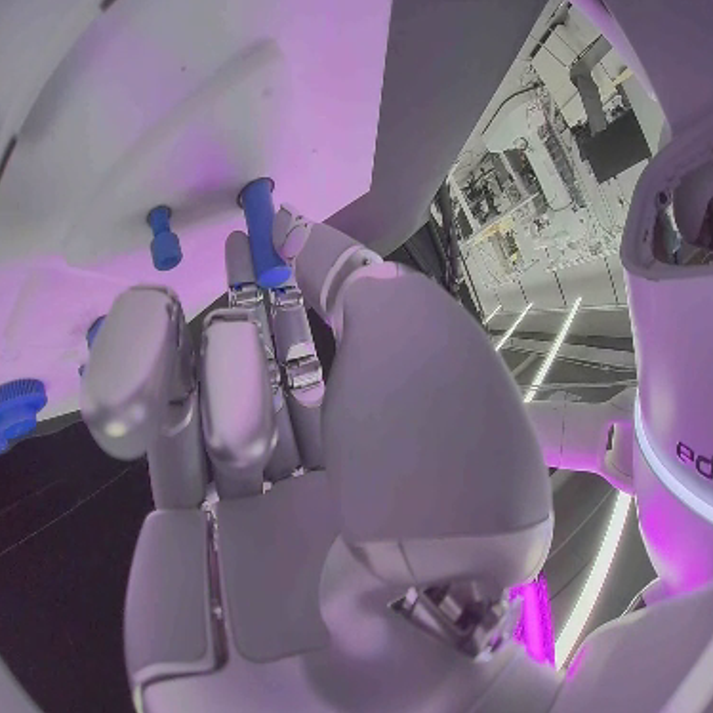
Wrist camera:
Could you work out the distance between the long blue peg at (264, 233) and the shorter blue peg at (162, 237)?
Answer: 1.9 inches
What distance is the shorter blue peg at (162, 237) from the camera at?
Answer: 3.2 inches
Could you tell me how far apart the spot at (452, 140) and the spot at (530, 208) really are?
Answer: 141.8 inches
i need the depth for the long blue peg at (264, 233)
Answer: 4.5 inches
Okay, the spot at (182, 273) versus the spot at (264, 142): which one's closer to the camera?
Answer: The spot at (264, 142)
